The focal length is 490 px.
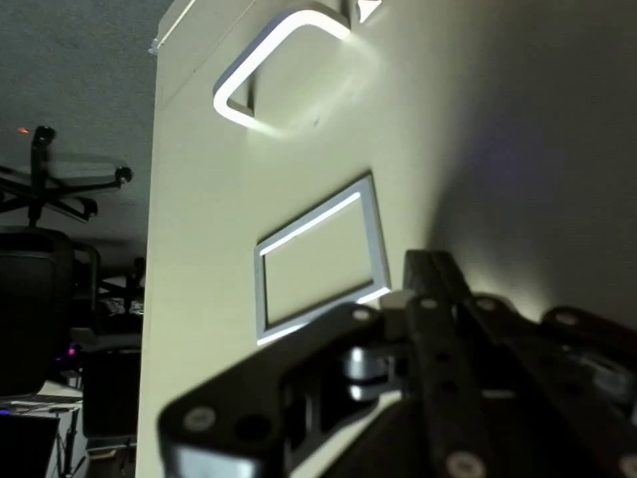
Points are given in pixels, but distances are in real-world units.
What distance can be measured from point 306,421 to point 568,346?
0.063 metres

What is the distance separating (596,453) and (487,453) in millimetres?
16

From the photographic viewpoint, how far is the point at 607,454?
0.230 ft

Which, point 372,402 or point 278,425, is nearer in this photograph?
point 278,425

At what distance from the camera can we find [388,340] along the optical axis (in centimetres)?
12.0

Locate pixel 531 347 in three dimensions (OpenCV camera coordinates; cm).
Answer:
(4.4, 2.3, 10.0)

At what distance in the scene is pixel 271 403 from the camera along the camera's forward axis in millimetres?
90

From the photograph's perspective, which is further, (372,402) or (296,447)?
(372,402)

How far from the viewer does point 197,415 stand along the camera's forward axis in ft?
0.284

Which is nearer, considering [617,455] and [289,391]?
[617,455]

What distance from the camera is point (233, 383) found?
0.311 feet

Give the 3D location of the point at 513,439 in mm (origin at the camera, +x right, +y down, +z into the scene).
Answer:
(34, 35, 84)

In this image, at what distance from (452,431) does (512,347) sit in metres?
0.033

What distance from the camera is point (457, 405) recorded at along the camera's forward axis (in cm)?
8.2

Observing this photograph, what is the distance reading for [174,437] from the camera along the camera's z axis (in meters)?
0.081

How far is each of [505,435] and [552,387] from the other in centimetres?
1.3

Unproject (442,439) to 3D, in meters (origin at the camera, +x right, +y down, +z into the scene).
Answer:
(0.019, 0.030, 0.072)

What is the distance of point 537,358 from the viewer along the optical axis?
9.5cm

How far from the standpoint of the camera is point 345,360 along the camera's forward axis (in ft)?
0.372

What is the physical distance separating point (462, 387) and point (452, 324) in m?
0.032
